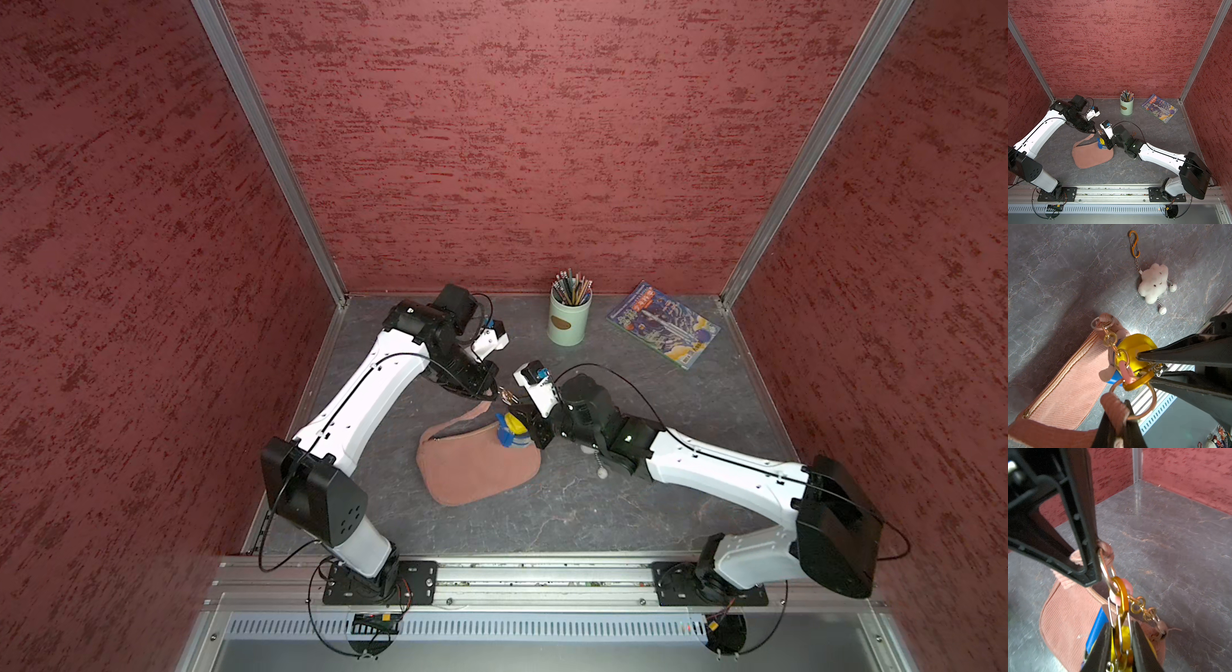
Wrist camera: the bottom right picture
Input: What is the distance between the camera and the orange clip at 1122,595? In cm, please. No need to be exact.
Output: ~9 cm
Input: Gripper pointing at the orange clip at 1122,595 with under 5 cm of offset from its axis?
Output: yes
